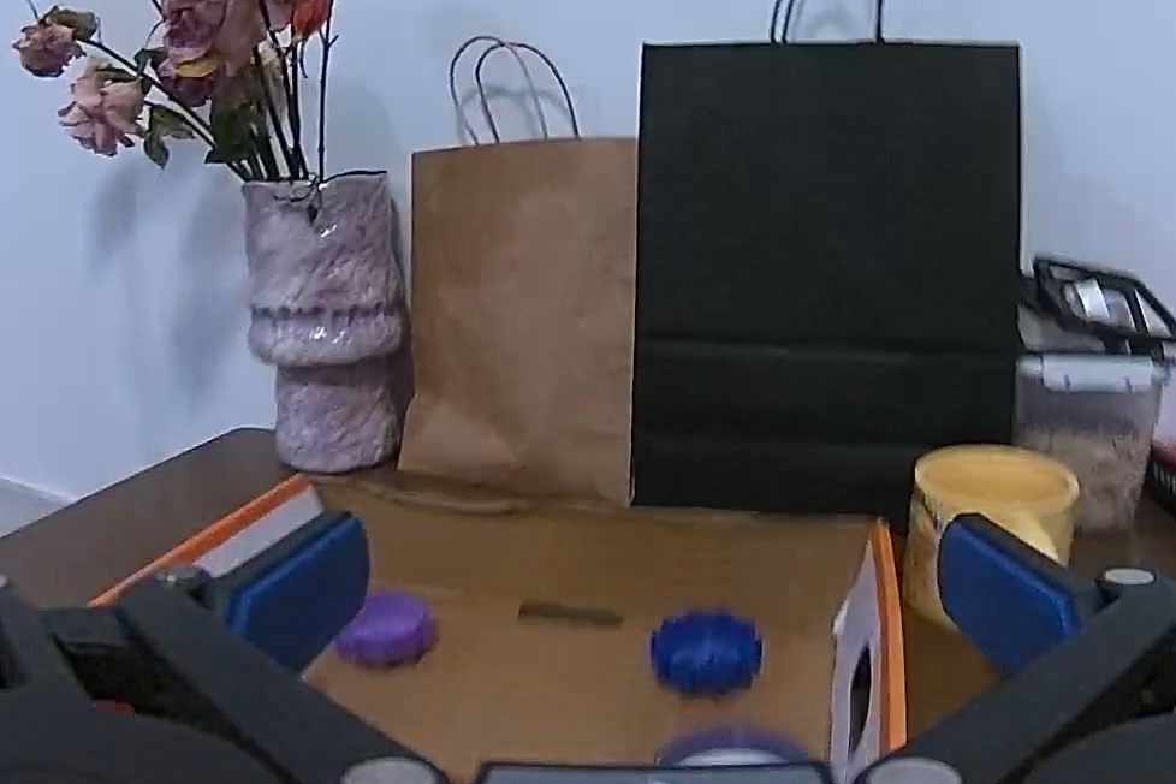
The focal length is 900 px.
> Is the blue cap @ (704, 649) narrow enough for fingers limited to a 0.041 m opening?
No.
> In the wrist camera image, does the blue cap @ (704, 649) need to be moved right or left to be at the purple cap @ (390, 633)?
Left.
